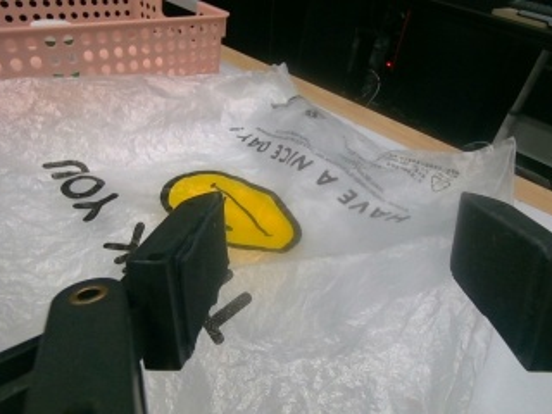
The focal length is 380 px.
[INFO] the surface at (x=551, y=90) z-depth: 50.6 inches.
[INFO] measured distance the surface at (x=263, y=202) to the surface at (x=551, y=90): 58.1 inches.
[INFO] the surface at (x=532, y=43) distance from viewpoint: 34.0 inches.
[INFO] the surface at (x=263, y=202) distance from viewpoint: 12.2 inches.
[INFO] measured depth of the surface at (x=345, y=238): 11.3 inches.
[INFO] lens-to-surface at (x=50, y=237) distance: 10.2 inches.
